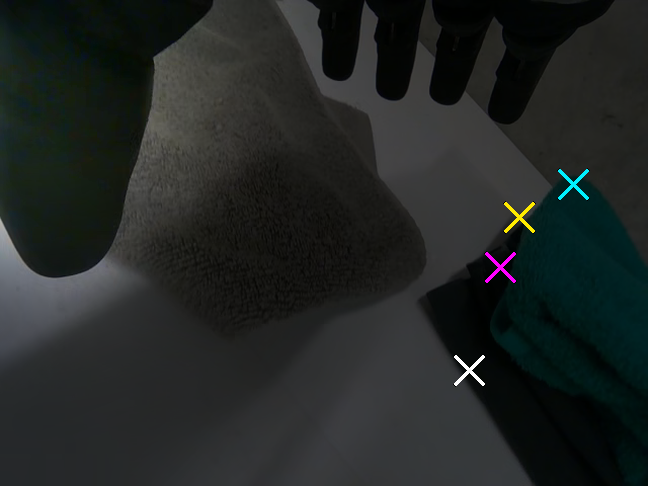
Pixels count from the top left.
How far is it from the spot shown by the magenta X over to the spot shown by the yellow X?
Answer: Approximately 190 mm
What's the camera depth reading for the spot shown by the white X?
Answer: Approximately 266 mm
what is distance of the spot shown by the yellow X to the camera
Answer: Approximately 427 mm
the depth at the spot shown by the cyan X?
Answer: Approximately 331 mm
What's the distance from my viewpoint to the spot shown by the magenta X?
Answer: Approximately 267 mm
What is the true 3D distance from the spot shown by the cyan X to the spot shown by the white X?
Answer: Approximately 187 mm
